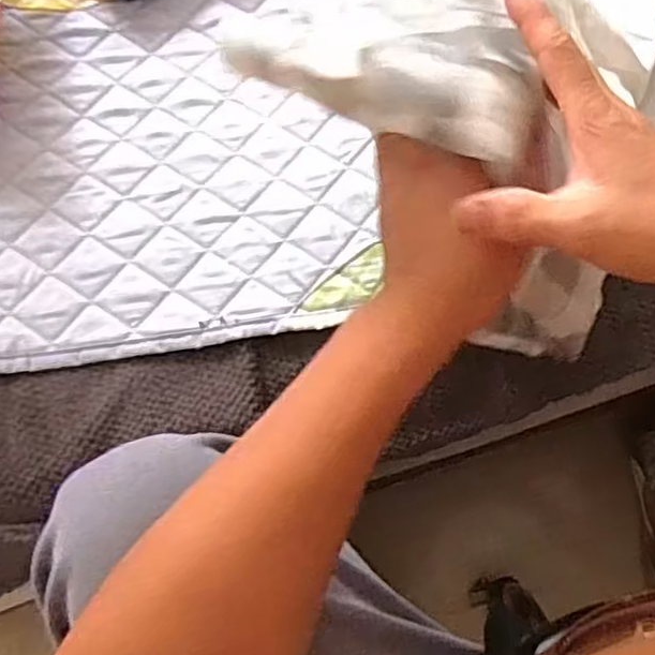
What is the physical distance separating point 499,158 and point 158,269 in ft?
0.945

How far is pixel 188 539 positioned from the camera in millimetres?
314

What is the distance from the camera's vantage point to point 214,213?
21.41 inches

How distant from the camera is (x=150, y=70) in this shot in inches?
23.83

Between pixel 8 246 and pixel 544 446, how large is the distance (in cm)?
106.1

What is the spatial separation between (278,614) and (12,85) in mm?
481

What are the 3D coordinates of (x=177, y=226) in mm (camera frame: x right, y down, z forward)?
(-100, -73, 544)

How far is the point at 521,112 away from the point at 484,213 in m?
0.064

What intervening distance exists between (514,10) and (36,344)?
0.382 meters

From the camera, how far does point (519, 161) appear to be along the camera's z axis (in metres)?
0.328

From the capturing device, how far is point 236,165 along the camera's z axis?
55.9cm

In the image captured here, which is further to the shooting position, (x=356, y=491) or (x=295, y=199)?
(x=295, y=199)

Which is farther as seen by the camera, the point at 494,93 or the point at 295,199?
the point at 295,199

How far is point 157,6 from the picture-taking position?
61.8 centimetres

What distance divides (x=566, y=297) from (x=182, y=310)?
0.863 feet

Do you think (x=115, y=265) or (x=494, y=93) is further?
(x=115, y=265)

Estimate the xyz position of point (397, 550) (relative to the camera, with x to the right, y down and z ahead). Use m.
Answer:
(0.136, 0.403, 1.277)

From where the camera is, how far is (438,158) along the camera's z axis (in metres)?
0.337

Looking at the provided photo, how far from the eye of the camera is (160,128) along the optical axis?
581mm

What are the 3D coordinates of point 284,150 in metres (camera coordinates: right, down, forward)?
(-0.027, -0.136, 0.560)

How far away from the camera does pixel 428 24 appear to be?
341mm
